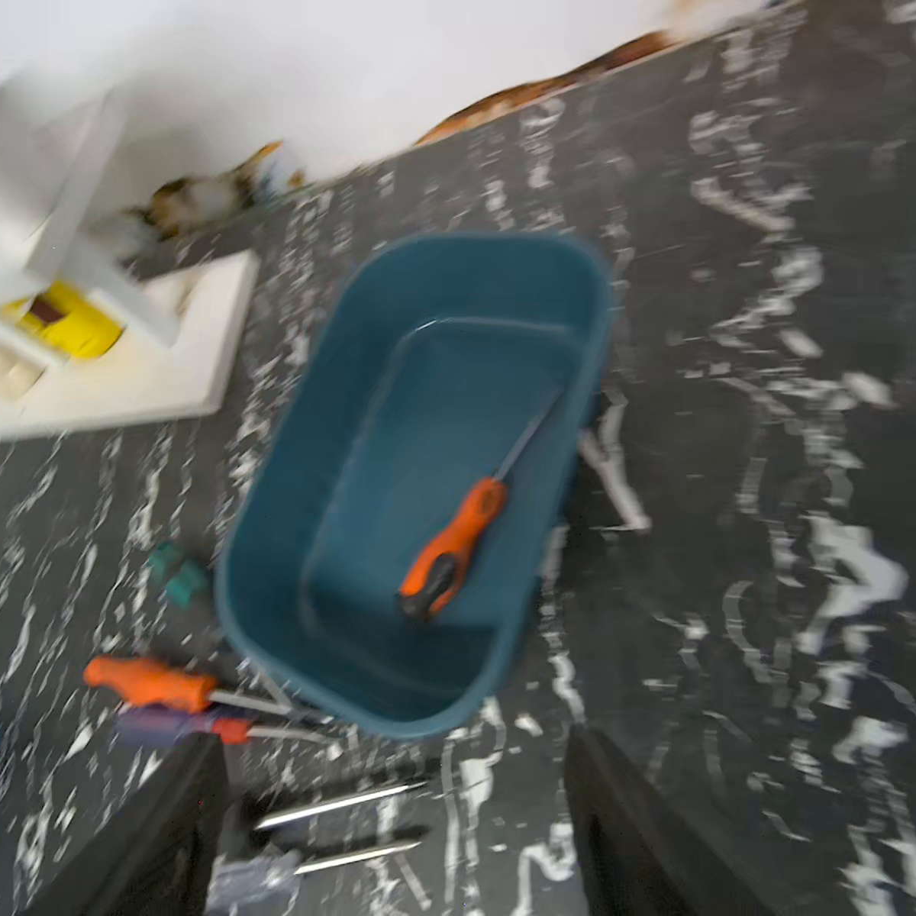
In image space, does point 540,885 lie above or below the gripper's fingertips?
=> below
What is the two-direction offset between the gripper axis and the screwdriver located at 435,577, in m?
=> 0.020 to the right and 0.089 down
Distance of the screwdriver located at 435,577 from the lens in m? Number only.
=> 0.280
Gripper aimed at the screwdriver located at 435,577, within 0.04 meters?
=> no
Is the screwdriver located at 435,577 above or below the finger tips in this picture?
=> above
